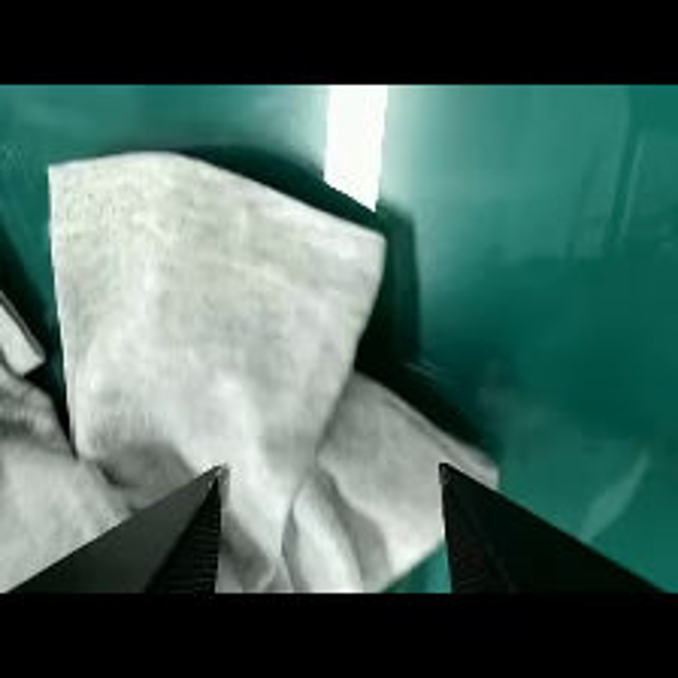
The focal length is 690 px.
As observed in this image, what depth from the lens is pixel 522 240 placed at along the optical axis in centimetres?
17.1

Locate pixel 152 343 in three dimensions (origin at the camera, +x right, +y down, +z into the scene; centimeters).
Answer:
(-4.3, -1.0, 21.3)

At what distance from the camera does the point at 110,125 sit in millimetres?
204

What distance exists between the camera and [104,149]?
208 mm

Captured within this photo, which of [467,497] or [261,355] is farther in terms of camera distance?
[261,355]

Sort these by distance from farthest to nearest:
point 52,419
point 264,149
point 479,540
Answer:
point 52,419 → point 264,149 → point 479,540

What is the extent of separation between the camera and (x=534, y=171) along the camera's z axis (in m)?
0.16

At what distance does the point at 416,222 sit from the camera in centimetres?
17.9

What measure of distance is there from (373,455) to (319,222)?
0.07 meters

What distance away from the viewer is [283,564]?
0.22 metres

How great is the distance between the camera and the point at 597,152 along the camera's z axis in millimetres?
158

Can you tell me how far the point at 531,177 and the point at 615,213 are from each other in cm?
2.1

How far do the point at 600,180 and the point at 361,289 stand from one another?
6.2 cm

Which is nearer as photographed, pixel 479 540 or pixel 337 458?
pixel 479 540

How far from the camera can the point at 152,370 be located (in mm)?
217

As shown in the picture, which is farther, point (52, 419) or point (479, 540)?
point (52, 419)

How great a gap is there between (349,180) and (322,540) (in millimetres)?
106

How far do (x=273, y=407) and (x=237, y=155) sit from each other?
72mm

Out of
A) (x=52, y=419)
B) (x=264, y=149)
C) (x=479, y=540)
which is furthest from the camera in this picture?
(x=52, y=419)

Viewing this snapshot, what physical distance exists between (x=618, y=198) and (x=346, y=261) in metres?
0.07

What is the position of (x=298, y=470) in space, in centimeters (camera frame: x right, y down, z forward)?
(0.1, 2.8, 20.7)

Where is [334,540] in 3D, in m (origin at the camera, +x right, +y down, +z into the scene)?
(0.012, 0.050, 0.210)

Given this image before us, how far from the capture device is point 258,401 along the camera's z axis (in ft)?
0.67
